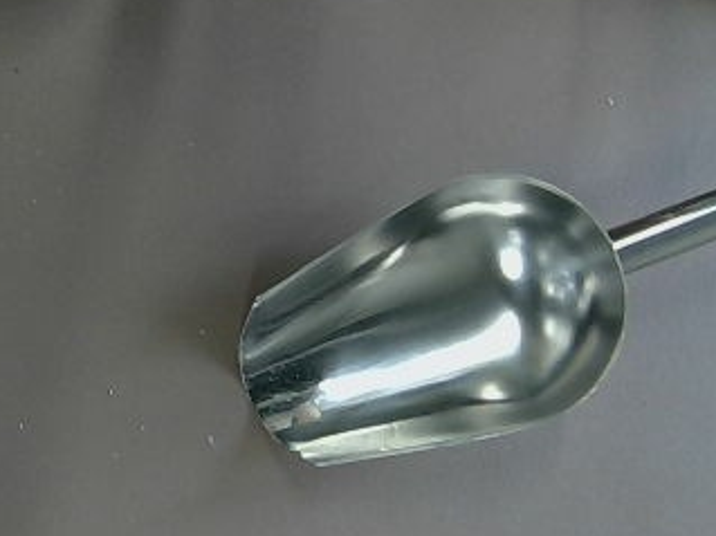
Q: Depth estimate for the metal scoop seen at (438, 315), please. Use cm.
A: ~41.0 centimetres
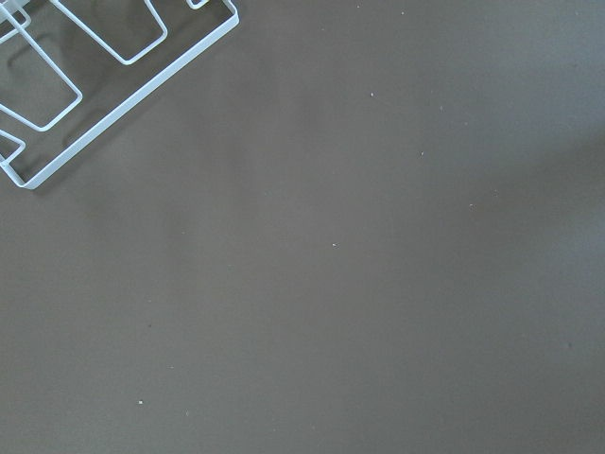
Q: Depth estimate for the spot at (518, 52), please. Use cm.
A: ~38.4 centimetres
